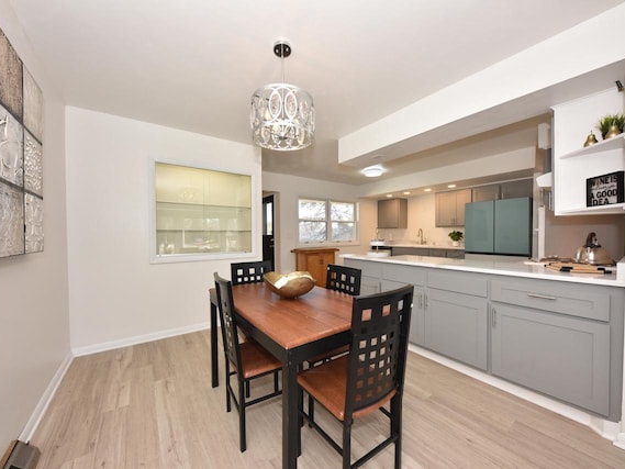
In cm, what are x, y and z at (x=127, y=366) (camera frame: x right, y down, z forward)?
(-169, 121, 232)

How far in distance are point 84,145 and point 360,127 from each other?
2946mm

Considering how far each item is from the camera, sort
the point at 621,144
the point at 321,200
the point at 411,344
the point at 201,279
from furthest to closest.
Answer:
the point at 321,200 > the point at 201,279 > the point at 411,344 > the point at 621,144

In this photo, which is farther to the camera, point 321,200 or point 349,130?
point 321,200

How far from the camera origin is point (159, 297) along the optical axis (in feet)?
9.69

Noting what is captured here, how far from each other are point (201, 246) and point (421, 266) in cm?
264

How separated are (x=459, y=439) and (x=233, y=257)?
114 inches

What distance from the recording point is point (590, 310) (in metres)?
1.62

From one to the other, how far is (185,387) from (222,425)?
598mm

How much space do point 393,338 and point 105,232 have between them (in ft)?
9.76

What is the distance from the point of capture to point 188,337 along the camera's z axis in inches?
117

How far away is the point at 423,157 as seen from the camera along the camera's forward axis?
4.08 m

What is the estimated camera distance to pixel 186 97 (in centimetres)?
235

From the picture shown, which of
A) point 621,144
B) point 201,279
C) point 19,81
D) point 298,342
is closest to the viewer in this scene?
point 298,342

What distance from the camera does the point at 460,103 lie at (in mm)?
2146

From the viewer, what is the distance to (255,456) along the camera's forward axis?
4.61ft

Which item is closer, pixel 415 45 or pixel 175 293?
pixel 415 45

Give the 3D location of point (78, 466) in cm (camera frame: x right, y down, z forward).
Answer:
(-122, 121, 131)

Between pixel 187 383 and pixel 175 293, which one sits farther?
pixel 175 293

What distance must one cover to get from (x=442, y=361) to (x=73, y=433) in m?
2.82

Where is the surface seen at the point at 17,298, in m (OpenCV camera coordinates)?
(-1.73, 0.37, 1.46)

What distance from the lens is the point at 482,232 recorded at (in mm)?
4271

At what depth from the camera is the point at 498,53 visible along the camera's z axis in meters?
1.83
